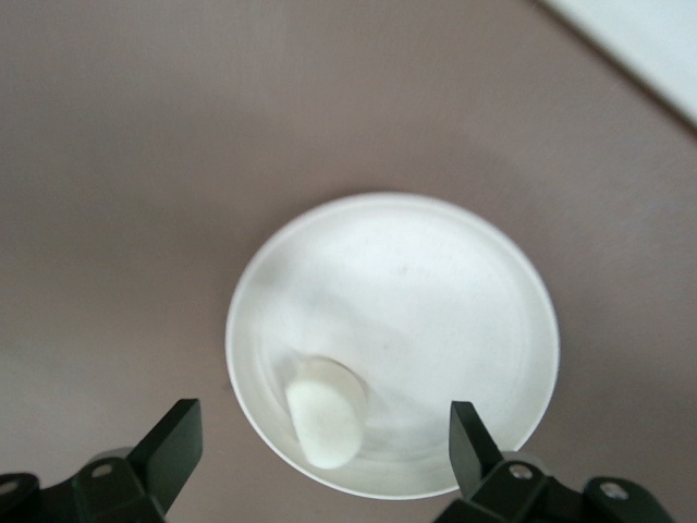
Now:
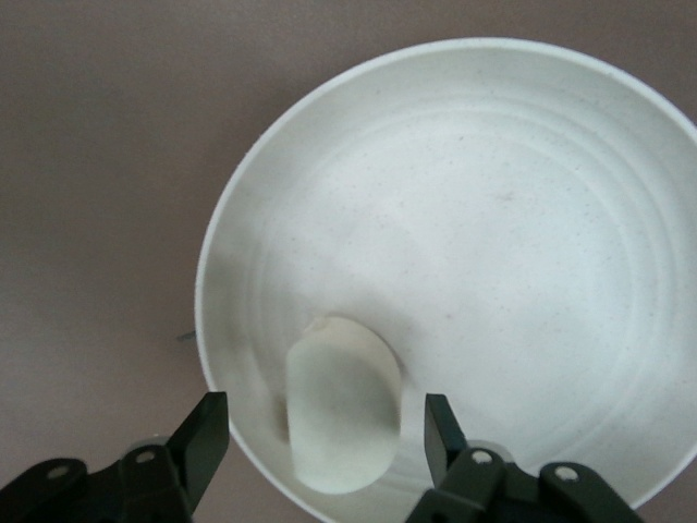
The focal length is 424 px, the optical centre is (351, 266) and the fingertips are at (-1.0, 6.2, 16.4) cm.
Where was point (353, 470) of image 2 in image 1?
[338, 452]
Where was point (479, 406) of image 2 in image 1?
[419, 399]
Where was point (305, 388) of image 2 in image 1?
[302, 409]
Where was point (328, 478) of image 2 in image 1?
[324, 459]
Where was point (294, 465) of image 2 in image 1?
[304, 454]
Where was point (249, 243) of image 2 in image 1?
[254, 325]
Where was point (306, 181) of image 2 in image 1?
[280, 281]
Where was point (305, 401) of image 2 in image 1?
[303, 417]
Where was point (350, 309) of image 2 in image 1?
[324, 353]
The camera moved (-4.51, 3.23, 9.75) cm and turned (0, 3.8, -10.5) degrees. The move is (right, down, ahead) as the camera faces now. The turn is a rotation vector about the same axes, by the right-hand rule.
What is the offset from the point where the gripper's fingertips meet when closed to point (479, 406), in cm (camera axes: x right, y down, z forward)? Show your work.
Same point in image 1: (419, 399)
Lens distortion: small
Corrected for the turn = (419, 399) rotated by (0, -3.8, 10.5) degrees = (365, 406)
Shift in x = 365 - 479 = -114 px
Pixels from centre = 365 - 351 = 14 px
Depth = (focal length * move right - pixels from centre * move ahead) / shift = (424 * (-4.51) - 14 * 9.75) / (-114) = (-1912.24 - 136.5) / (-114) = -2048.74 / (-114) = 18.0 cm
Right of the camera = (x - centre x) * depth / focal length = (479 - 351) * 18.0 / 424 = 5.4 cm
Down from the camera = (y - centre y) * depth / focal length = (406 - 266) * 18.0 / 424 = 5.9 cm
Offset = (right, down, depth) - fingertips = (5.4, 5.9, 18.0) - (-1.0, 6.2, 16.4) = (6.4, -0.3, 1.6) cm
Between the fingers? no
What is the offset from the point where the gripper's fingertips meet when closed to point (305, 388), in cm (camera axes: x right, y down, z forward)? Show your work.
Same point in image 1: (302, 409)
Lens distortion: small
Corrected for the turn = (302, 409) rotated by (0, -3.8, 10.5) degrees = (248, 397)
Shift in x = 248 - 305 = -57 px
Pixels from centre = 248 - 351 = -103 px
Depth = (focal length * move right - pixels from centre * move ahead) / shift = (424 * (-4.51) - (-103) * 9.75) / (-57) = (-1912.24 - (-1004.25)) / (-57) = -907.99 / (-57) = 15.9 cm
Right of the camera = (x - centre x) * depth / focal length = (305 - 351) * 15.9 / 424 = -1.7 cm
Down from the camera = (y - centre y) * depth / focal length = (388 - 266) * 15.9 / 424 = 4.6 cm
Offset = (right, down, depth) - fingertips = (-1.7, 4.6, 15.9) - (-1.0, 6.2, 16.4) = (-0.7, -1.6, -0.5) cm
Between the fingers? maybe
